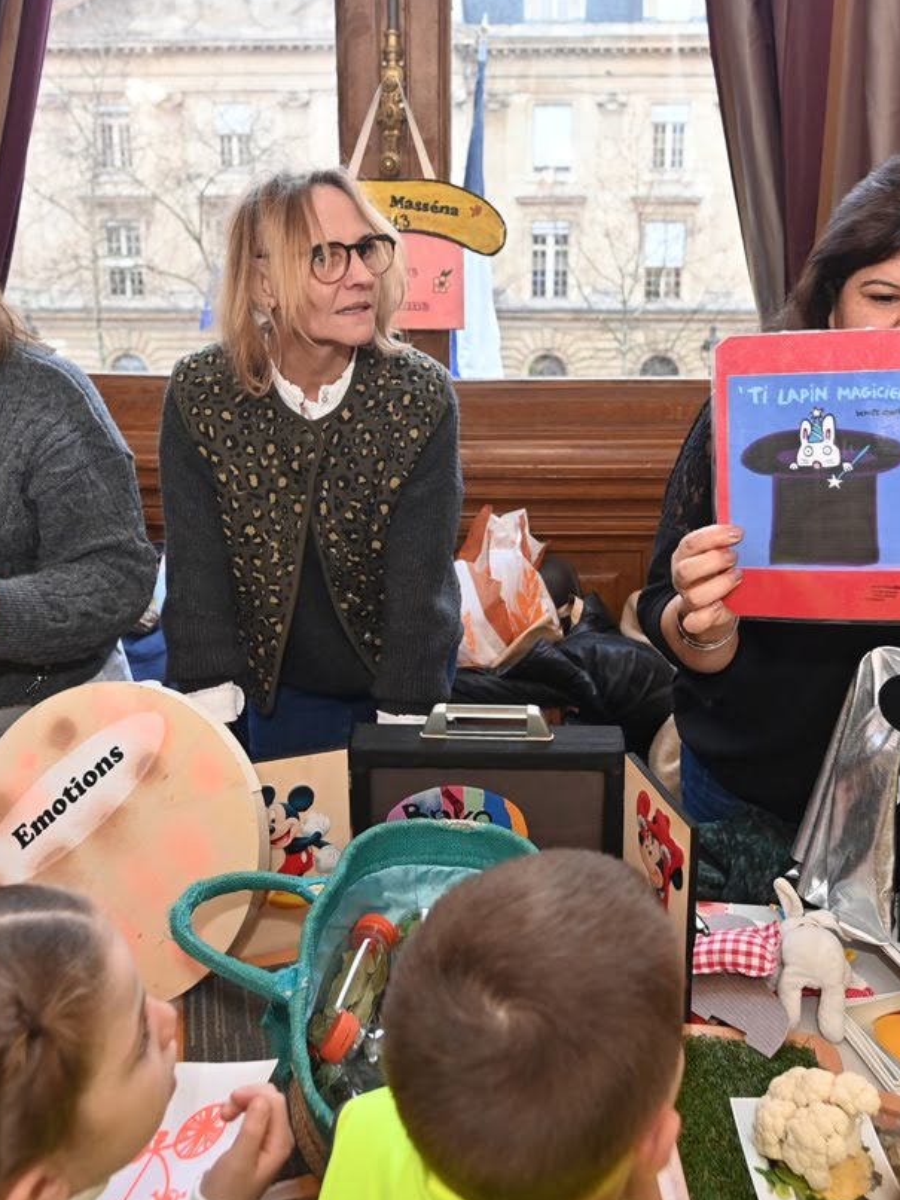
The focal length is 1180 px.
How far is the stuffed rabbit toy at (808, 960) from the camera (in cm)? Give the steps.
Edge pixels: (789, 881), (792, 1029)
Actual size: about 14.1 cm
Size in pixels = sqrt((792 - 789)^2 + (1029 - 881)^2) = 148 px
Depth = focal length * actual size / size in pixels = 1180 * 14.1 / 148 = 112.4 cm
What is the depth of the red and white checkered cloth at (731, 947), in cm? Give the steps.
Edge pixels: (692, 950), (779, 950)
Actual size: about 8.5 cm
Size in pixels = 779 - 692 = 87 px
Depth = focal length * actual size / size in pixels = 1180 * 8.5 / 87 = 115.3 cm
